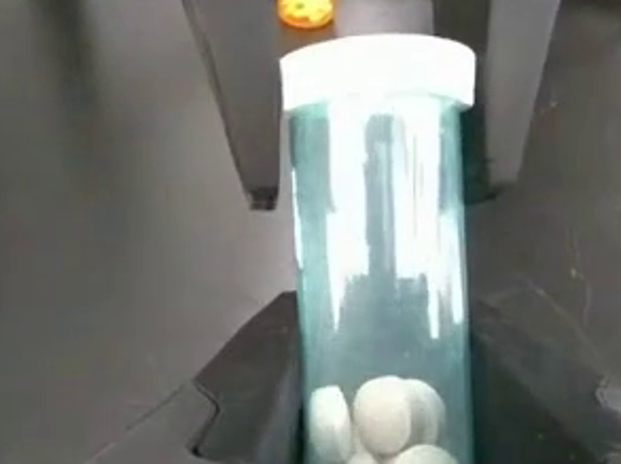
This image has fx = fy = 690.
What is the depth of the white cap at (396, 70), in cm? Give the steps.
Actual size ≈ 2.5 cm
Edge pixels: (282, 72), (475, 70)
Size in the image = √((475 - 282)² + (72 - 70)²) = 193 px
Depth = focal length × actual size / size in the image = 690 × 2.5 / 193 = 8.9 cm
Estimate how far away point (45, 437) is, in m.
0.26
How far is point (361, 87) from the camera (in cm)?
8.6
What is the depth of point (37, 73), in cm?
42.5
